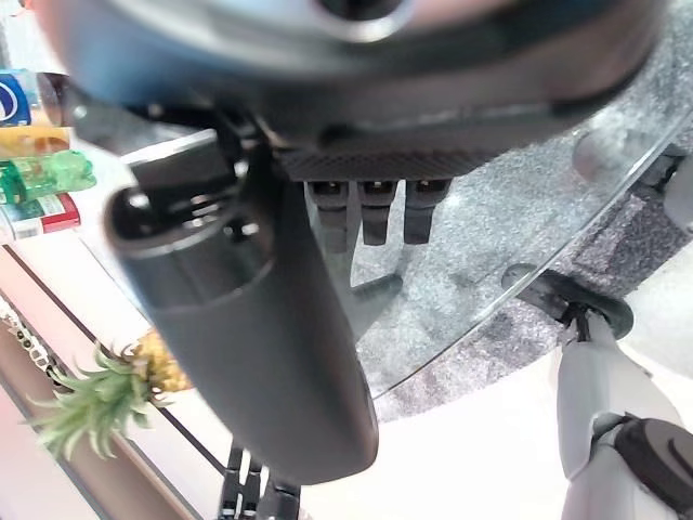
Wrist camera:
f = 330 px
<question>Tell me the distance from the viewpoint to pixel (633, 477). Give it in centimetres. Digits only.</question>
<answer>23.1</answer>
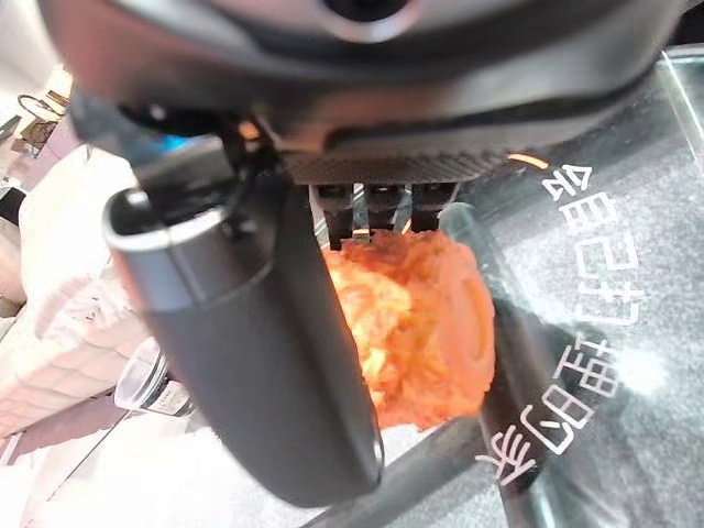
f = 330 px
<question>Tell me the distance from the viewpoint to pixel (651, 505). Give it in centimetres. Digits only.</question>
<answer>11.1</answer>
